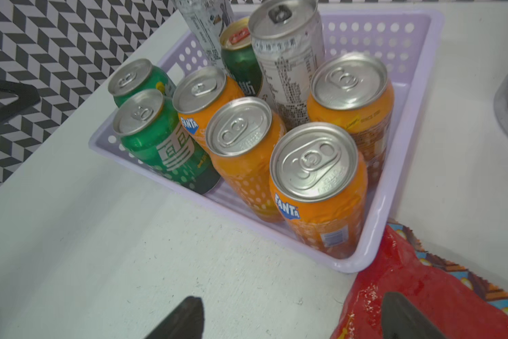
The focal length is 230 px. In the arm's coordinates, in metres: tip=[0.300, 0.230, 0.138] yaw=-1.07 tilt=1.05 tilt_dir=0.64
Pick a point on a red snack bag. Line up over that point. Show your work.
Red snack bag: pixel (495, 327)
Where the gripper would land: (315, 316)
Error right in the image ~ 0.114 m
Error up in the image ~ -0.008 m
Image right, in the arm's axes = (cos(yaw), sin(yaw)) = (cos(-1.07), sin(-1.07)) = (0.480, -0.877)
Image up, in the arm's axes = (-sin(yaw), cos(yaw)) = (0.877, 0.480)
Move = error right * image right + error up * image up = 0.114 * (0.480, -0.877) + (-0.008) * (0.877, 0.480) = (0.048, -0.104) m
Target = tip + move = (0.300, 0.230) + (0.048, -0.104) = (0.348, 0.126) m
Distance to move = sqrt(0.048**2 + (-0.104)**2) = 0.115 m
Lined up before the move (within 0.02 m)? 0.115 >= 0.02, so no
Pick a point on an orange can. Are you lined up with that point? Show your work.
Orange can: pixel (318, 173)
Where the gripper would land: (315, 316)
Error right in the image ~ 0.019 m
Error up in the image ~ 0.066 m
Image right, in the arm's axes = (cos(yaw), sin(yaw)) = (cos(-1.07), sin(-1.07)) = (0.480, -0.877)
Image up, in the arm's axes = (-sin(yaw), cos(yaw)) = (0.877, 0.480)
Move = error right * image right + error up * image up = 0.019 * (0.480, -0.877) + 0.066 * (0.877, 0.480) = (0.067, 0.015) m
Target = tip + move = (0.300, 0.230) + (0.067, 0.015) = (0.367, 0.245) m
Distance to move = sqrt(0.067**2 + 0.015**2) = 0.069 m
Lined up (within 0.02 m)? 0.069 >= 0.02, so no
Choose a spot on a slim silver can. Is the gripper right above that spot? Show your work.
Slim silver can: pixel (286, 20)
Where the gripper would land: (315, 316)
Error right in the image ~ 0.008 m (measured in the arm's xy plane; from this camera angle, the point appears left of the landing spot)
Error up in the image ~ 0.175 m
Image right, in the arm's axes = (cos(yaw), sin(yaw)) = (cos(-1.07), sin(-1.07)) = (0.480, -0.877)
Image up, in the arm's axes = (-sin(yaw), cos(yaw)) = (0.877, 0.480)
Move = error right * image right + error up * image up = 0.008 * (0.480, -0.877) + 0.175 * (0.877, 0.480) = (0.157, 0.077) m
Target = tip + move = (0.300, 0.230) + (0.157, 0.077) = (0.457, 0.307) m
Distance to move = sqrt(0.157**2 + 0.077**2) = 0.175 m
Lined up (within 0.02 m)? 0.175 >= 0.02, so no
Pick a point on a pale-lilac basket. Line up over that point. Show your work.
Pale-lilac basket: pixel (398, 36)
Where the gripper would land: (315, 316)
Error right in the image ~ 0.119 m
Error up in the image ~ 0.244 m
Image right, in the arm's axes = (cos(yaw), sin(yaw)) = (cos(-1.07), sin(-1.07)) = (0.480, -0.877)
Image up, in the arm's axes = (-sin(yaw), cos(yaw)) = (0.877, 0.480)
Move = error right * image right + error up * image up = 0.119 * (0.480, -0.877) + 0.244 * (0.877, 0.480) = (0.271, 0.013) m
Target = tip + move = (0.300, 0.230) + (0.271, 0.013) = (0.571, 0.243) m
Distance to move = sqrt(0.271**2 + 0.013**2) = 0.271 m
Lined up before the move (within 0.02 m)? 0.271 >= 0.02, so no
